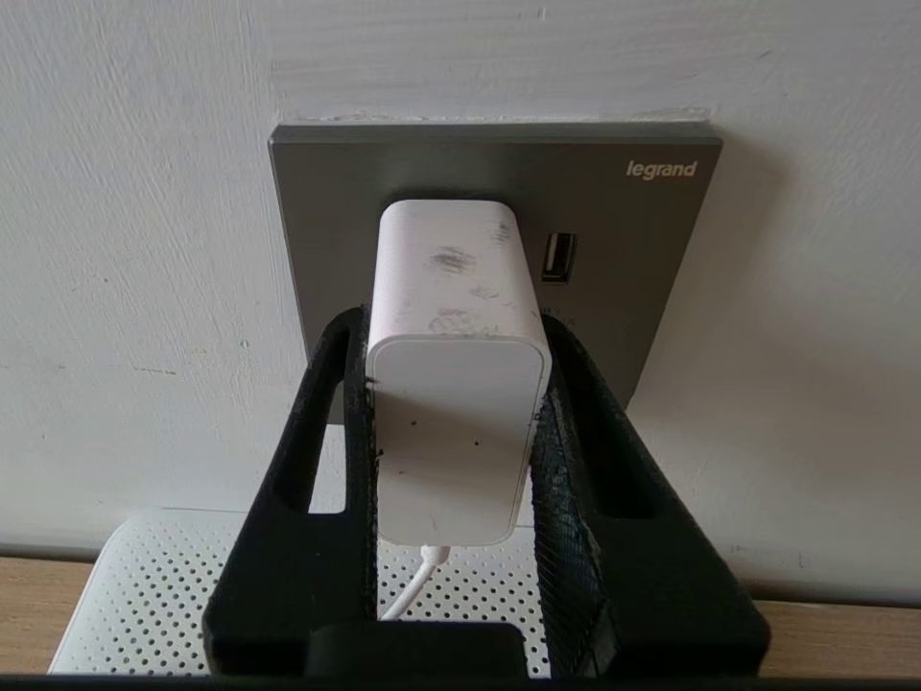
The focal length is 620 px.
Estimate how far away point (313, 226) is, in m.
0.14
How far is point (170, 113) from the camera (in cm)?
13.2
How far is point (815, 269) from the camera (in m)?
0.14
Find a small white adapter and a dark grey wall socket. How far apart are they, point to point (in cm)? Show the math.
Small white adapter: pixel (457, 348), depth ≈ 10.1 cm
Dark grey wall socket: pixel (598, 183), depth ≈ 12.4 cm
Difference across the image ≈ 4.5 cm
Depth difference = 12.4 - 10.1 = 2.3 cm
Total distance = √(difference across the image² + depth difference²) = √(4.5² + 2.3²) = 5.1 cm
